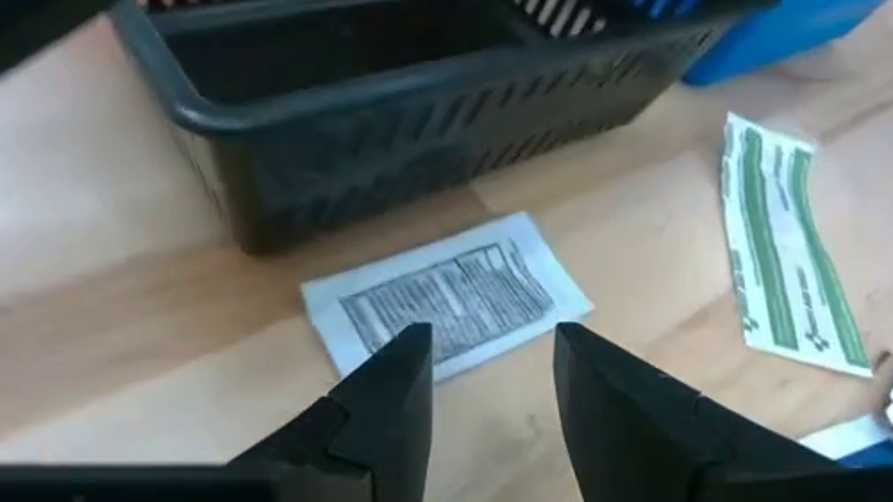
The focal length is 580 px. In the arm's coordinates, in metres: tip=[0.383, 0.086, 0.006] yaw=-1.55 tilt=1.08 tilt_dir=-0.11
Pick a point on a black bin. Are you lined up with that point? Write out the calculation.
Black bin: at (390, 95)
Going straight down, the gripper lands at: (478, 387)
Offset right in the picture ~ -0.029 m
Offset up in the picture ~ 0.018 m
Picture right, in the arm's axes = (cos(yaw), sin(yaw)) = (cos(-1.55), sin(-1.55)) = (0.021, -1.000)
Picture up, in the arm's axes = (-sin(yaw), cos(yaw)) = (1.000, 0.021)
Move = offset right * picture right + offset up * picture up = -0.029 * (0.021, -1.000) + 0.018 * (1.000, 0.021) = (0.017, 0.029) m
New position = tip + move = (0.383, 0.086) + (0.017, 0.029) = (0.400, 0.115) m
Distance to move = sqrt(0.017**2 + 0.029**2) = 0.034 m
Lined up (within 0.02 m)? 0.034 >= 0.02, so no
